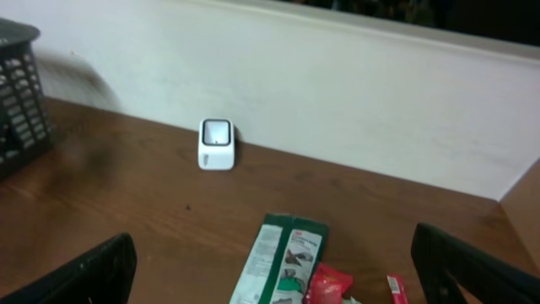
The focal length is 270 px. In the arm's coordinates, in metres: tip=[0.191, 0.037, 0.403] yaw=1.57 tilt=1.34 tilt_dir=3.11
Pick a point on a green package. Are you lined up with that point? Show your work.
Green package: at (283, 258)
Going straight down, the gripper lands: below the picture
Gap right in the picture ≈ 0.070 m
Gap up in the picture ≈ 0.222 m
Picture right, in the arm's axes = (cos(yaw), sin(yaw)) = (cos(1.57), sin(1.57)) = (0.001, 1.000)
Picture up, in the arm's axes = (-sin(yaw), cos(yaw)) = (-1.000, 0.001)
Move = gap right · picture right + gap up · picture up = 0.070 · (0.001, 1.000) + 0.222 · (-1.000, 0.001) = (-0.222, 0.070) m
New position = tip + move = (0.191, 0.037) + (-0.222, 0.070) = (-0.031, 0.107) m
Length of the move = √((-0.222)² + 0.070²) = 0.233 m
Lined up (within 0.02 m)? 0.233 ≥ 0.02, so no
